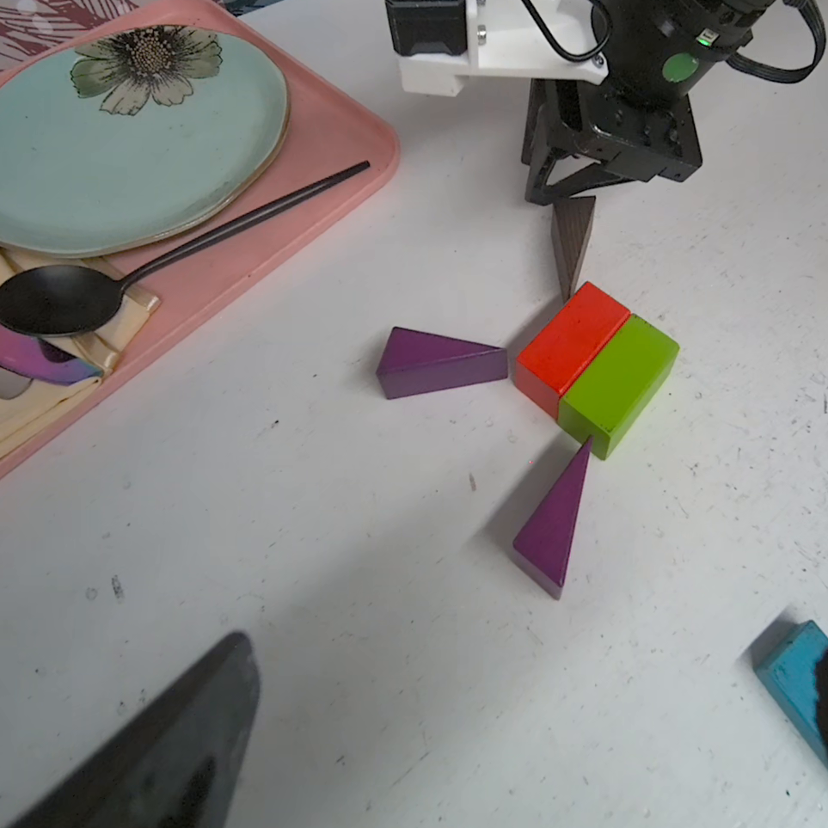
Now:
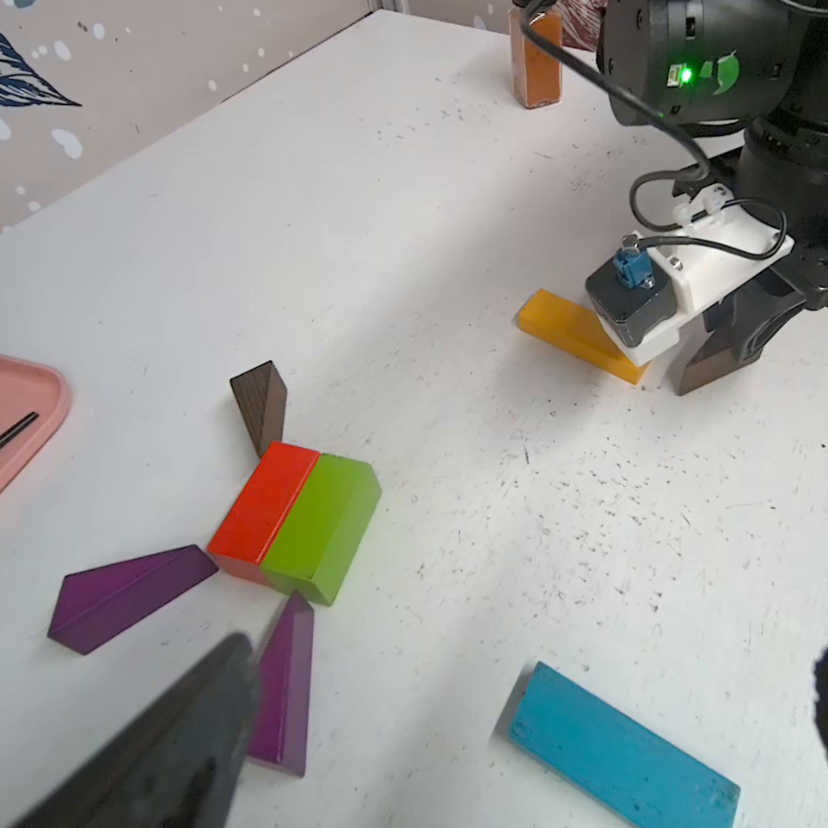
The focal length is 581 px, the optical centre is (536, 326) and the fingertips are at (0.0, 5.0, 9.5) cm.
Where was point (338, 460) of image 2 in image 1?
[649, 328]
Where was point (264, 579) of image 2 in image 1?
[553, 408]
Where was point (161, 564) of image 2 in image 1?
[475, 353]
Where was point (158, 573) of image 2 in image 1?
[470, 359]
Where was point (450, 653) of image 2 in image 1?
[710, 562]
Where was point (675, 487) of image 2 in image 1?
out of view
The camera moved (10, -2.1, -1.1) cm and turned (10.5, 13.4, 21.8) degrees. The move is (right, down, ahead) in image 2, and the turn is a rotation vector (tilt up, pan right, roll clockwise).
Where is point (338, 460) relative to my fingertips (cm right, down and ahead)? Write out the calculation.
Same point in image 1: (649, 328)
Lens distortion: small
Without the rotation = (649, 328) rotated by (-10.5, -13.4, -21.8) degrees = (528, 416)
Parallax in x = 528 - 338 = 190 px
Pixels from centre = 528 - 536 = -8 px
Depth = (focal length * move right - pixels from centre * move ahead) / parallax = (581 * 10 - (-8) * (-1.1)) / 190 = (5810 - 8.8) / 190 = 5801.2 / 190 = 30.5 cm
Right of the camera ≈ -10.4 cm
Down from the camera ≈ 6.6 cm
Offset = (right, down, depth) - fingertips = (-10.4, 6.6, 30.5) - (0.0, 5.0, 9.5) = (-10.4, 1.6, 21.0) cm
Would the fingertips close on that exact spot? no
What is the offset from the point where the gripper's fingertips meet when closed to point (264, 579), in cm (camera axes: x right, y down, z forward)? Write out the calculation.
Same point in image 1: (553, 408)
Lens distortion: small
Without the rotation = (553, 408) rotated by (-10.5, -13.4, -21.8) degrees = (469, 534)
Parallax in x = 469 - 264 = 205 px
Pixels from centre = 469 - 536 = -67 px
Depth = (focal length * move right - pixels from centre * move ahead) / parallax = (581 * 10 - (-67) * (-1.1)) / 205 = (5810 - 73.7) / 205 = 5736.3 / 205 = 28.0 cm
Right of the camera ≈ -13.1 cm
Down from the camera ≈ 11.4 cm
Offset = (right, down, depth) - fingertips = (-13.1, 11.4, 28.0) - (0.0, 5.0, 9.5) = (-13.1, 6.4, 18.5) cm
Would the fingertips close on that exact spot? no
